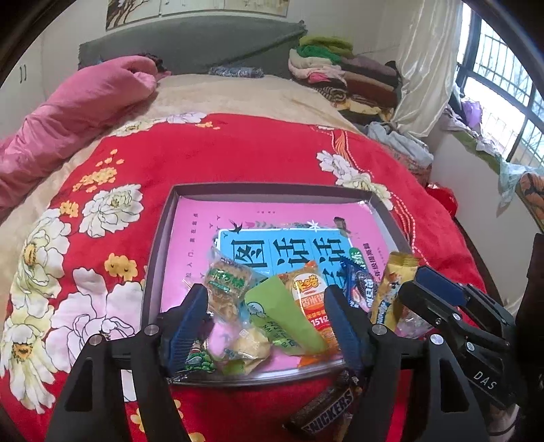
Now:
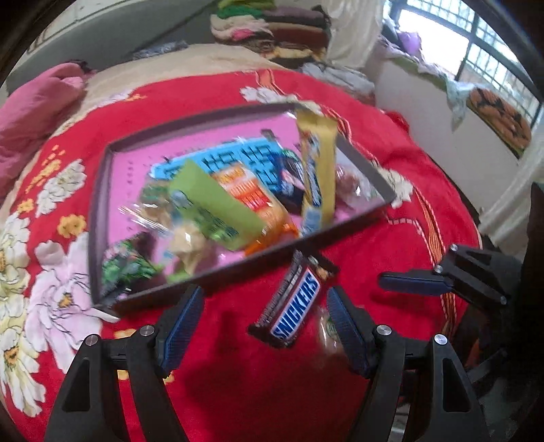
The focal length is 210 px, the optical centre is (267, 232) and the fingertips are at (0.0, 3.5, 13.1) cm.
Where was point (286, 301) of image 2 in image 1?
[322, 408]
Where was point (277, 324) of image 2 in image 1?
[309, 424]
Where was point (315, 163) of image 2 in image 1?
[388, 303]
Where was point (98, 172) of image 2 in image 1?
[161, 217]
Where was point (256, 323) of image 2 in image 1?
[292, 419]
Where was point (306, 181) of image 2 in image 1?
[374, 314]
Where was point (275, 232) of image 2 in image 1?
[331, 351]
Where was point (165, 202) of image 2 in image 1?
[234, 293]
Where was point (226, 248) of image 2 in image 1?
[283, 351]
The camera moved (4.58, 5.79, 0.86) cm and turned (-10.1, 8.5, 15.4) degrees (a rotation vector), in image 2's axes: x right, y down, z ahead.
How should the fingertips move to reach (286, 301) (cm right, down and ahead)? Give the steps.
Match in image 1: (322, 408)
Lens distortion: too large to triangulate
Estimated depth: about 14.5 cm
Right of the camera = (x - centre x) * depth / focal length = (286 - 267) * 14.5 / 210 = 1.3 cm
Down from the camera = (y - centre y) * depth / focal length = (301 - 232) * 14.5 / 210 = 4.8 cm
From the fingertips = (right, down, depth) - fingertips = (1.3, 4.8, 14.5) - (0.0, 3.5, 13.1) = (1.3, 1.3, 1.4) cm
Would closing now pinch that exact spot? maybe
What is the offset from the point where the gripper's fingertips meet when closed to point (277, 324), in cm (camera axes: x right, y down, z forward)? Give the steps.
Match in image 1: (309, 424)
Lens distortion: too large to triangulate
Estimated depth: about 14.1 cm
Right of the camera: about 0.7 cm
Down from the camera: about 6.6 cm
From the fingertips = (right, down, depth) - fingertips = (0.7, 6.6, 14.1) - (0.0, 3.5, 13.1) = (0.7, 3.1, 1.0) cm
Would closing now pinch that exact spot? no
